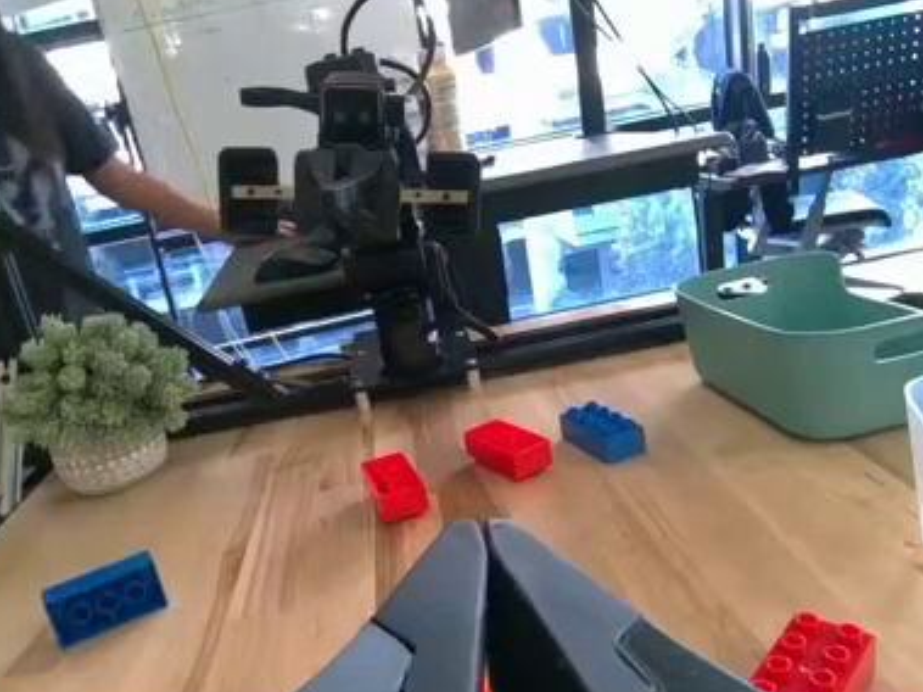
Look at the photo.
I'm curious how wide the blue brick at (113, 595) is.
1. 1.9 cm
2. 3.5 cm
2.
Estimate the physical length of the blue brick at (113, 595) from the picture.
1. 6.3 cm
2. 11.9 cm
1.
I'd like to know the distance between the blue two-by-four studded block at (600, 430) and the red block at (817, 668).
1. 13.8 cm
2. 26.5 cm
2.
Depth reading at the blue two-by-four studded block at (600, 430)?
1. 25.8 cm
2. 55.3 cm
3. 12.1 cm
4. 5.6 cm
2.
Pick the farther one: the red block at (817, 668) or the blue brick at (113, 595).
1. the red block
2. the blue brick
2.
